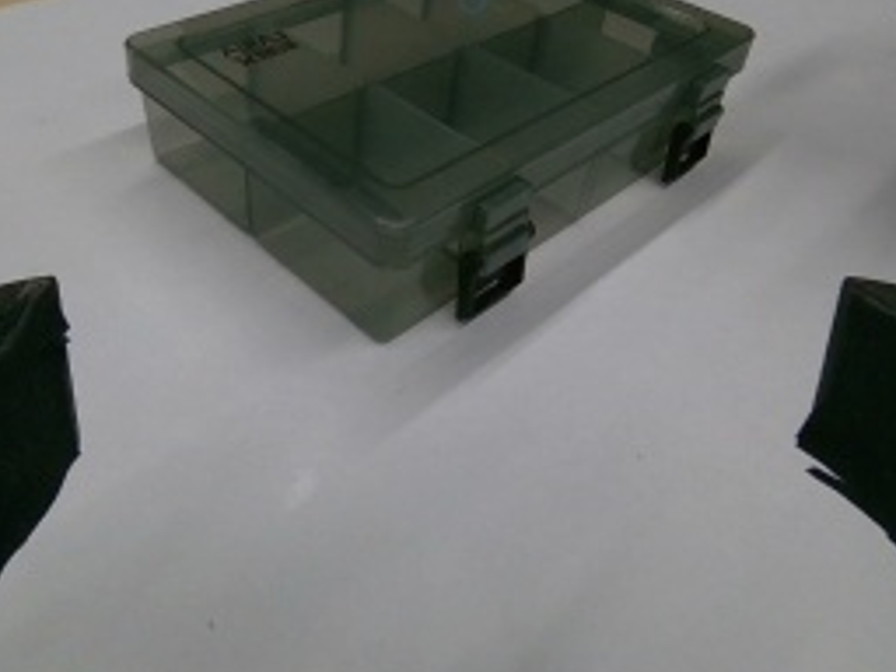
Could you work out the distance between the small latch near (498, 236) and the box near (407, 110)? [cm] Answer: The real-world distance between the small latch near (498, 236) and the box near (407, 110) is approximately 5.2 cm.
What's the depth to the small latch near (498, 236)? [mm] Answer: In this image, the depth of the small latch near (498, 236) is roughly 216 mm.
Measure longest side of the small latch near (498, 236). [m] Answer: The longest measurement of the small latch near (498, 236) is around 0.041 m.
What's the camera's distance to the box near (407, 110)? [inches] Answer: The box near (407, 110) sits 9.3 in from the camera.
